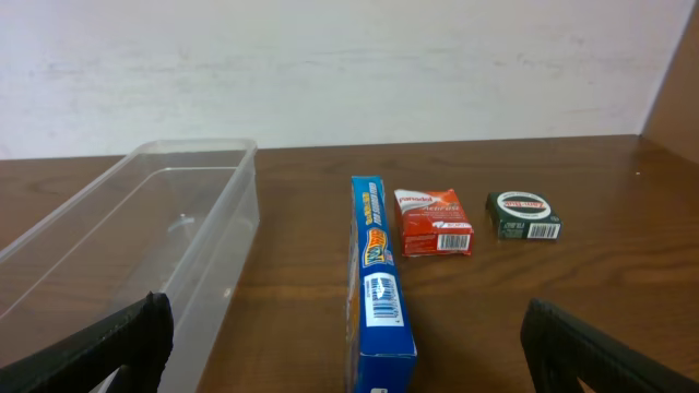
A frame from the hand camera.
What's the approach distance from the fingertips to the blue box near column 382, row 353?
About 1.7in.
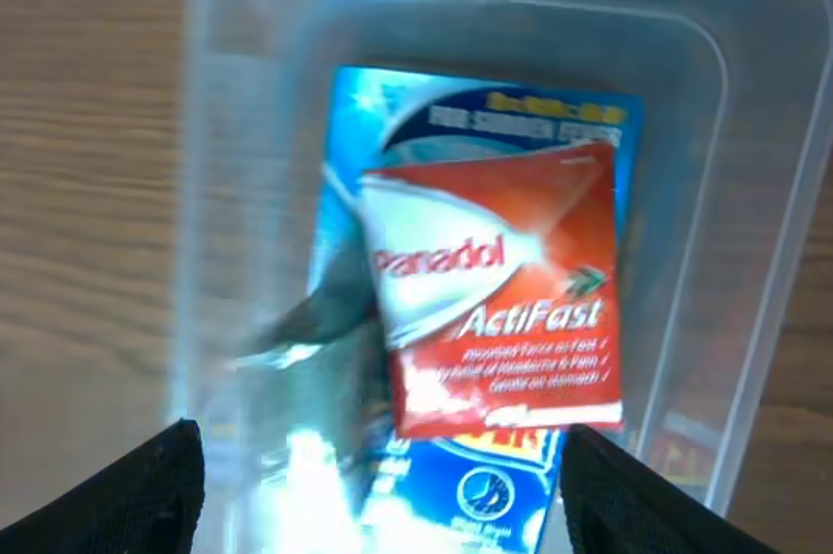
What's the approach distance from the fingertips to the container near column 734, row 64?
About 5.0in.
